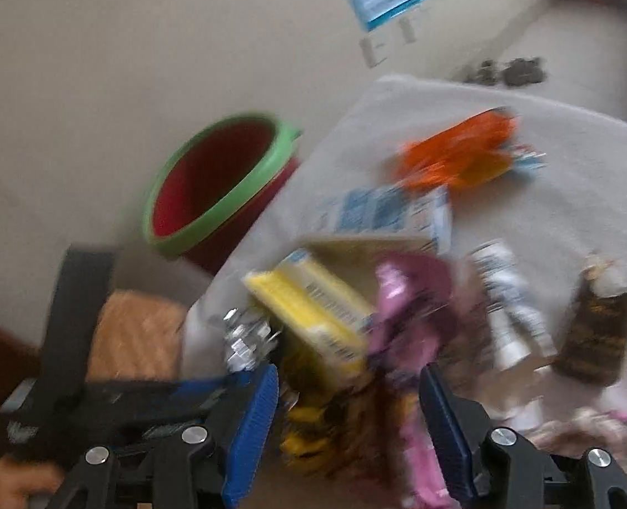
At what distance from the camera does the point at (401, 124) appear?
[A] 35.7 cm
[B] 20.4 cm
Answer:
A
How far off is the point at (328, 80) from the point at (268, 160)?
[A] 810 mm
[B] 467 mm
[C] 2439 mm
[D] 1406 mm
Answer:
B
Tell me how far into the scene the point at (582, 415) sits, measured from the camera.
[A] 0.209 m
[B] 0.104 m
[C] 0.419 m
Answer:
B
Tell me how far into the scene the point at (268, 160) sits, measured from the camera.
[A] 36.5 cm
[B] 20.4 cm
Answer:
A
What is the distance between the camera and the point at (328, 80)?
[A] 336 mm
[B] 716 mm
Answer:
B
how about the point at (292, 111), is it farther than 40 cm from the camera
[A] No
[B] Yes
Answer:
B
